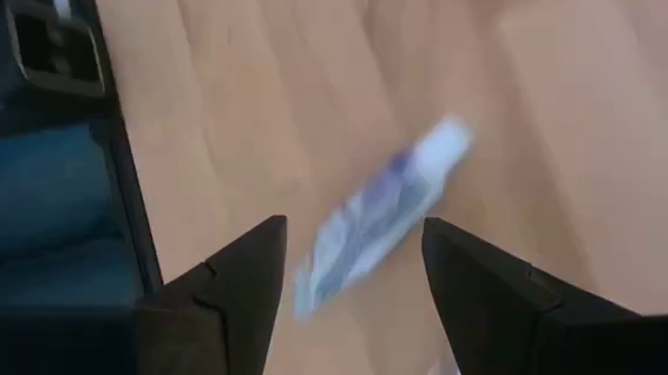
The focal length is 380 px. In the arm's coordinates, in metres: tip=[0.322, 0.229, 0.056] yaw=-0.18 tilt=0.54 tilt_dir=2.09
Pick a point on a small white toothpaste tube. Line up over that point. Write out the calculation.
Small white toothpaste tube: at (367, 227)
Going straight down, the gripper lands at: (397, 216)
Offset right in the picture ≈ -0.011 m
Offset up in the picture ≈ -0.004 m
Picture right, in the arm's axes = (cos(yaw), sin(yaw)) = (cos(-0.18), sin(-0.18)) = (0.984, -0.179)
Picture up, in the arm's axes = (-sin(yaw), cos(yaw)) = (0.179, 0.984)
Move = offset right × picture right + offset up × picture up = -0.011 × (0.984, -0.179) + (-0.004) × (0.179, 0.984) = (-0.012, -0.002) m
Target = tip + move = (0.322, 0.229) + (-0.012, -0.002) = (0.310, 0.227) m
Length of the move = √((-0.012)² + (-0.002)²) = 0.012 m
Already lined up (within 0.02 m)? 0.012 < 0.02, so yes
